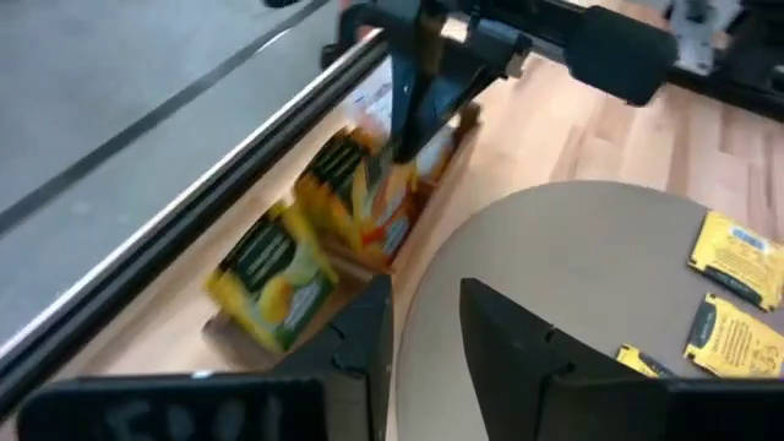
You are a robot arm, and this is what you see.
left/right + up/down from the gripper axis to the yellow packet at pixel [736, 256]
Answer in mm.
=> You'd move 269 mm to the right and 79 mm down.
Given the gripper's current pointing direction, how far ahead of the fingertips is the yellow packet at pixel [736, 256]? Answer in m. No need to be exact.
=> Estimated 0.20 m.
